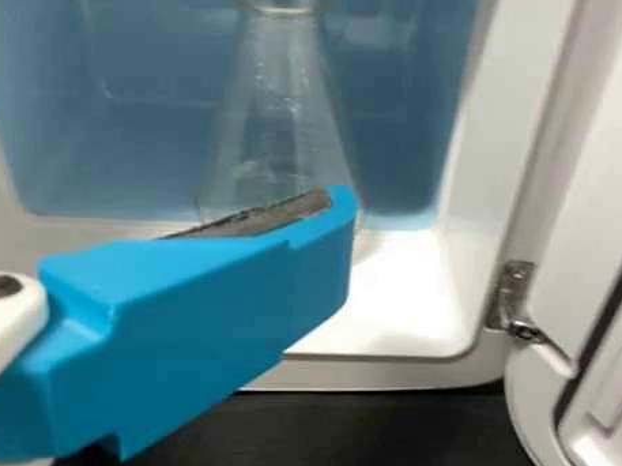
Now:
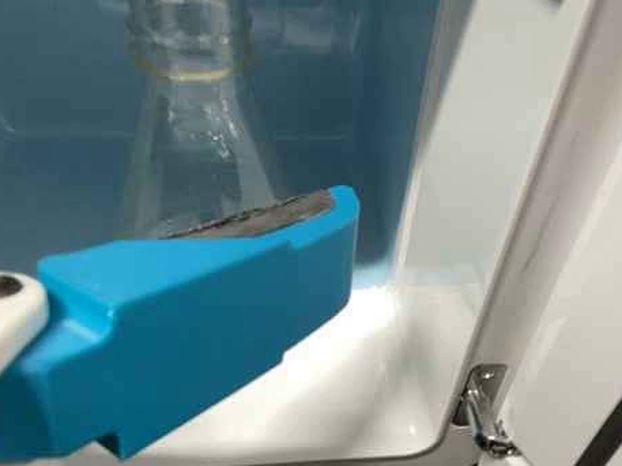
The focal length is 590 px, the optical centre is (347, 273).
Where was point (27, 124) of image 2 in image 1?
[124, 90]
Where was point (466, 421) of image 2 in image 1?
[498, 321]
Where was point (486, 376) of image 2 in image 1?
[517, 276]
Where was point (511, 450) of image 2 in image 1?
[535, 336]
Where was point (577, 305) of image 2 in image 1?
[594, 181]
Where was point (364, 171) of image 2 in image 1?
[414, 140]
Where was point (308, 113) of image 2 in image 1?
[365, 91]
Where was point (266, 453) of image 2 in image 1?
[319, 348]
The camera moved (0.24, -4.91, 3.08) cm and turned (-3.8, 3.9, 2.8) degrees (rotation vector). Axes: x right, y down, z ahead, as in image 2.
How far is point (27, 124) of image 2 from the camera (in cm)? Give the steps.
Match in image 1: (124, 90)
Lens distortion: small
With the camera's turn undone = (124, 90) rotated by (3.8, -3.9, -2.8) degrees = (61, 53)
Parallax in y = 53 - 124 = -71 px
Pixels from centre = 53 - 273 = -220 px
Depth = (focal length * move down - pixels from centre * move ahead) / parallax = (590 * (-4.91) - (-220) * 3.08) / (-71) = (-2896.9 - (-677.6)) / (-71) = -2219.3 / (-71) = 31.3 cm
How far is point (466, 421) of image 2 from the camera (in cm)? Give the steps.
Match in image 1: (498, 321)
Lens distortion: small
With the camera's turn undone = (498, 321) rotated by (3.8, -3.9, -2.8) degrees = (457, 275)
Parallax in y = 275 - 421 = -146 px
Pixels from centre = 275 - 273 = 2 px
Depth = (focal length * move down - pixels from centre * move ahead) / parallax = (590 * (-4.91) - 2 * 3.08) / (-146) = (-2896.9 - 6.16) / (-146) = -2903.06 / (-146) = 19.9 cm
